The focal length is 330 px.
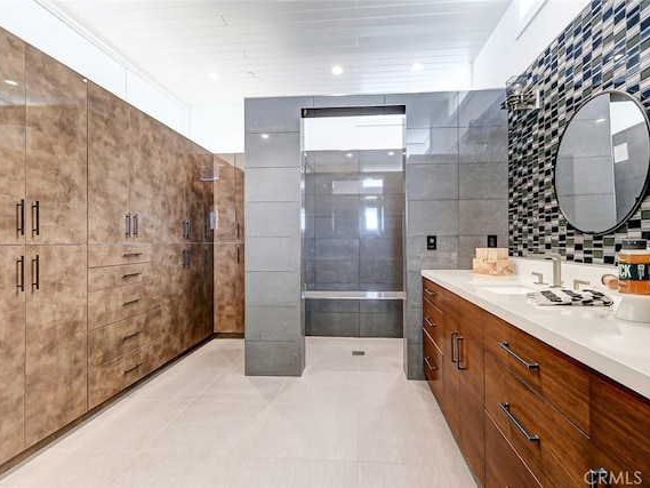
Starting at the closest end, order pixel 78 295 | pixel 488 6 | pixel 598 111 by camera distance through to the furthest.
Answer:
pixel 598 111 < pixel 78 295 < pixel 488 6

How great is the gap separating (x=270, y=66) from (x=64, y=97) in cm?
206

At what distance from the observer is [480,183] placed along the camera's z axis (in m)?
2.75

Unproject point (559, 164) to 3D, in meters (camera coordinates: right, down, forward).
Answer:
(1.40, -0.48, 1.92)

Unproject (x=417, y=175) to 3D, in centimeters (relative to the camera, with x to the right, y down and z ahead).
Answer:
(81, -60, 283)

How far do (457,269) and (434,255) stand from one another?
226 mm

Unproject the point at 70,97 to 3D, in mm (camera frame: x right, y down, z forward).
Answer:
(-1603, -922, 2096)

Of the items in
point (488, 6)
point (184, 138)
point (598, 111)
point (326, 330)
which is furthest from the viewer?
point (326, 330)

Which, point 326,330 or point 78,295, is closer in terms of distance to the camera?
point 78,295

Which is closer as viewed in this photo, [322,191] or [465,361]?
[465,361]

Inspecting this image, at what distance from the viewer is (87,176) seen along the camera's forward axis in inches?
88.4

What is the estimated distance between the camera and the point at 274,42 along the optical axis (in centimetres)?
310

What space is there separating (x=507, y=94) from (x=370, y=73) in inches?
66.9

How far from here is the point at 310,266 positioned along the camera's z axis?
4.33 meters

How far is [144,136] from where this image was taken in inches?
111

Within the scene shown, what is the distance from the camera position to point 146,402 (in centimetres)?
250

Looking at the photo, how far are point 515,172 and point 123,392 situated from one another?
3540 millimetres

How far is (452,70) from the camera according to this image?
3.51 metres

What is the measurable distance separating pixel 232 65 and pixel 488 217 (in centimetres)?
303

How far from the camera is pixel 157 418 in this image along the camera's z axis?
89.4 inches

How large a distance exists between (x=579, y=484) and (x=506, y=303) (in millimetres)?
619

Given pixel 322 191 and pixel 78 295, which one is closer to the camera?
pixel 78 295

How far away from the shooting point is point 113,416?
7.56 feet
